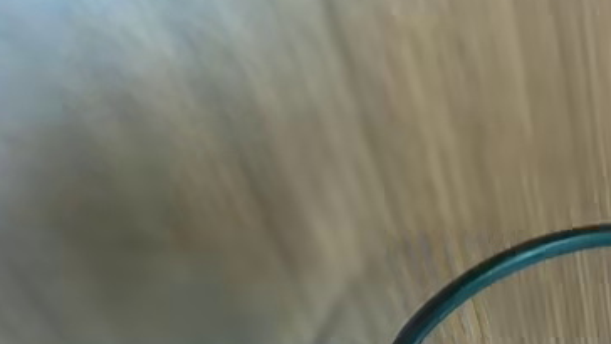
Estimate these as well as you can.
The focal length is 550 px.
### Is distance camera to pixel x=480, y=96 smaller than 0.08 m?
no

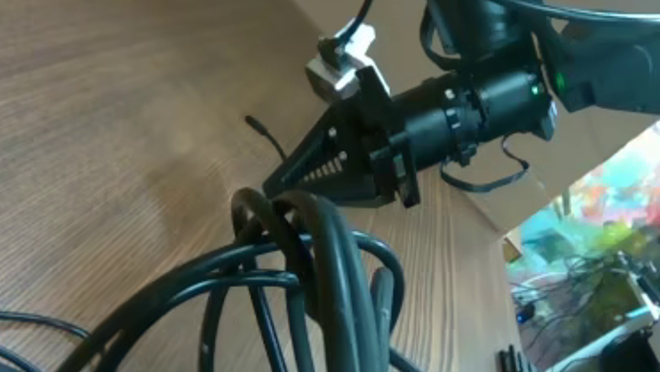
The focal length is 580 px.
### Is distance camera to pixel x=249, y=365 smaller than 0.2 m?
no

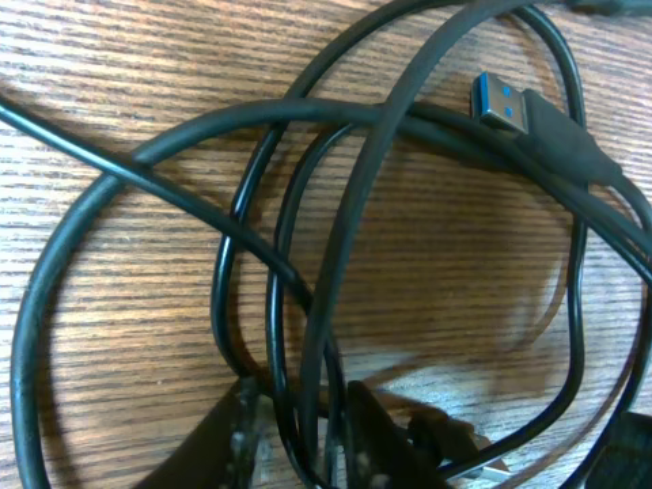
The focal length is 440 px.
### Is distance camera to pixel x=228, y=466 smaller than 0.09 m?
yes

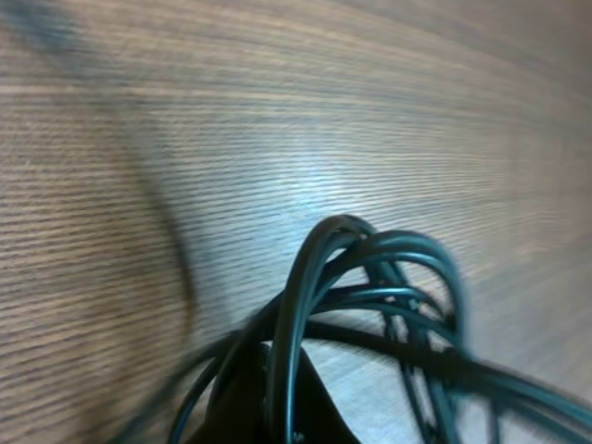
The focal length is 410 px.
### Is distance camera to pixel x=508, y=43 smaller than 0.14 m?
no

